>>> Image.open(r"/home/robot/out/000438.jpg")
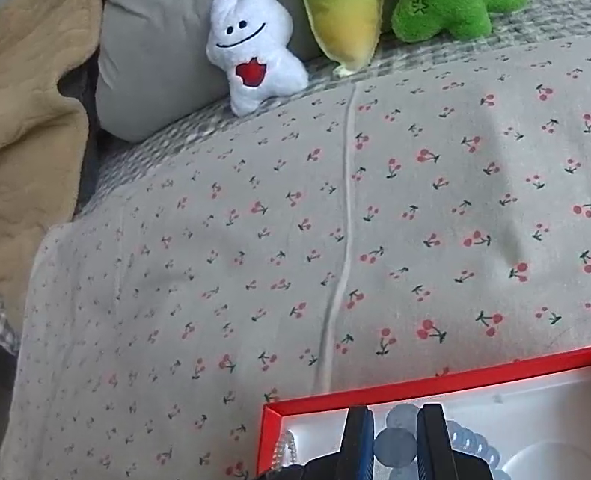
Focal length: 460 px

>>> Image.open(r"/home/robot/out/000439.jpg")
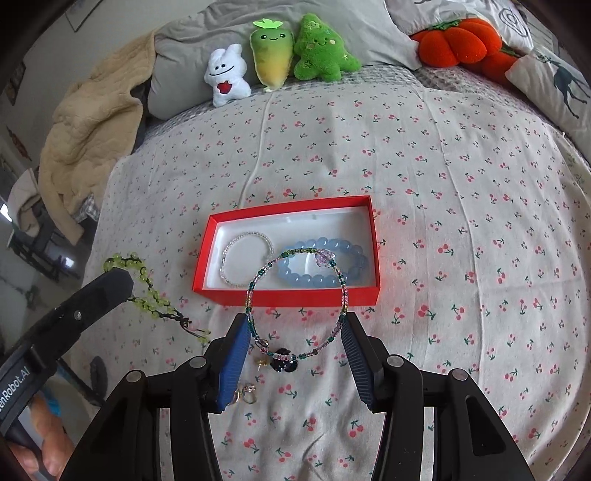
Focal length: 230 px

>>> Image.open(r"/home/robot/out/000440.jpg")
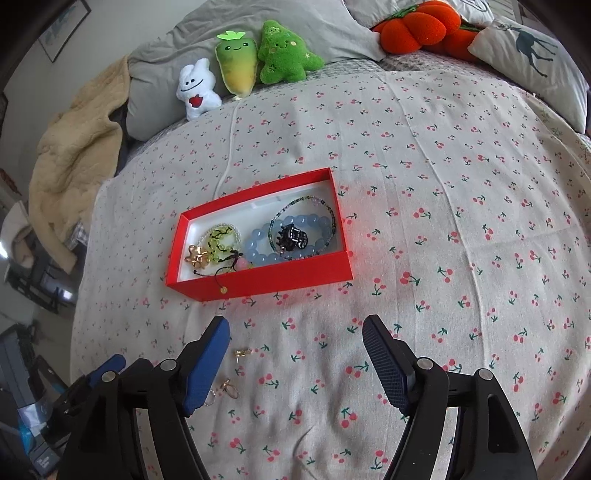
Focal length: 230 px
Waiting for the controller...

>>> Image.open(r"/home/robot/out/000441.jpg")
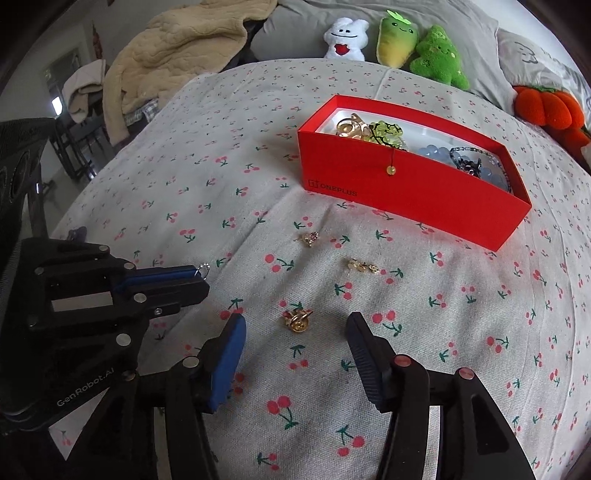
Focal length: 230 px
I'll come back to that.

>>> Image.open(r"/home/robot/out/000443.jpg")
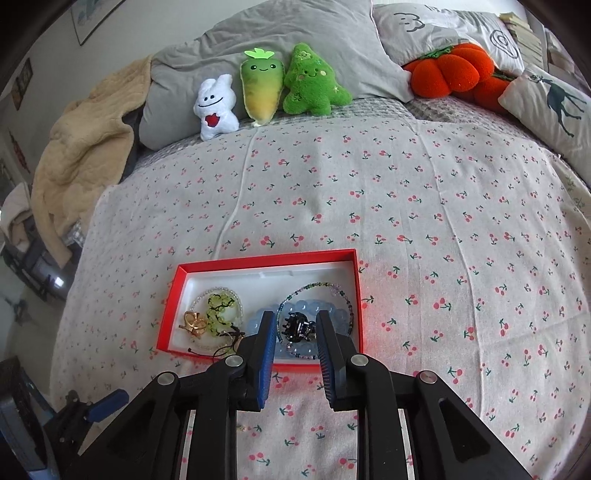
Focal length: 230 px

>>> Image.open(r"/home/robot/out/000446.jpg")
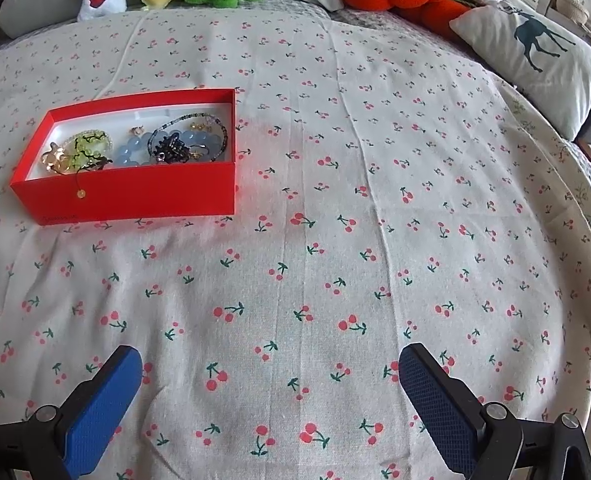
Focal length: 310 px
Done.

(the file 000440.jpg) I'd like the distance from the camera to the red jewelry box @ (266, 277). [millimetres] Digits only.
190
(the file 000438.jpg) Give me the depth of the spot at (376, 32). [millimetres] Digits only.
529
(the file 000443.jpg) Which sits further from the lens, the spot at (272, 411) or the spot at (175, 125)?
spot at (175, 125)
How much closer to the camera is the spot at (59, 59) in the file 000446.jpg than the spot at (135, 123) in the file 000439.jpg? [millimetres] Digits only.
250
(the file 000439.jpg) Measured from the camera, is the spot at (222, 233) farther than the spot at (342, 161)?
Nope.
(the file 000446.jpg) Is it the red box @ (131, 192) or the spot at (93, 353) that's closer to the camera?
spot at (93, 353)
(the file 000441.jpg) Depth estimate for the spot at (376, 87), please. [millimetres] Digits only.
289
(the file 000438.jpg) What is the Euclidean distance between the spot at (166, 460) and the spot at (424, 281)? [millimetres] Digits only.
227
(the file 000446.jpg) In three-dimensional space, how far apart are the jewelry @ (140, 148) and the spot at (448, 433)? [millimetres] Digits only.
243
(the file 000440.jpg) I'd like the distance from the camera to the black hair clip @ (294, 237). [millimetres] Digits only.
190
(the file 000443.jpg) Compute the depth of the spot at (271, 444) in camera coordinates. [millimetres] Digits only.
147
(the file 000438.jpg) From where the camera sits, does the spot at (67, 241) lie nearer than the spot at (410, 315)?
Nope.
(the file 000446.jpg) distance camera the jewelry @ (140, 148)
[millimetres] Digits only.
203
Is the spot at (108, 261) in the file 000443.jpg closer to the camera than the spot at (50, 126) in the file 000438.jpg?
Yep.
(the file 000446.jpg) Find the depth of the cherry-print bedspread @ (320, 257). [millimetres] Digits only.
215
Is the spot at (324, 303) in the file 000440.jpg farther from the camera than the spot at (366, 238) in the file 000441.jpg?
Yep.
